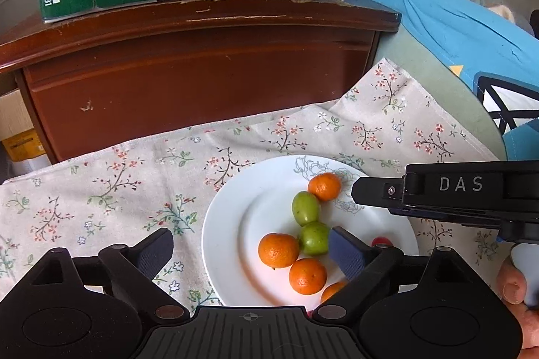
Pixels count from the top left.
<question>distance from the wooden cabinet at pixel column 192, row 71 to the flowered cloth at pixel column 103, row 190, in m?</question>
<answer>approximately 0.157 metres</answer>
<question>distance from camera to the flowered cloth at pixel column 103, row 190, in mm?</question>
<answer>approximately 262 millimetres</answer>
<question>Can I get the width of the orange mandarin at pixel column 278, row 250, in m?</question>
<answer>approximately 0.032 metres</answer>
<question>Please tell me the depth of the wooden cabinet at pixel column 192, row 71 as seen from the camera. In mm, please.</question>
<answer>approximately 275 millimetres</answer>
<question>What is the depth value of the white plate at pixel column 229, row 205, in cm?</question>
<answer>approximately 25.1 centimetres</answer>
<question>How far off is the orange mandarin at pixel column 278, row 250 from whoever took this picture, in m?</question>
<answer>approximately 0.202 metres</answer>
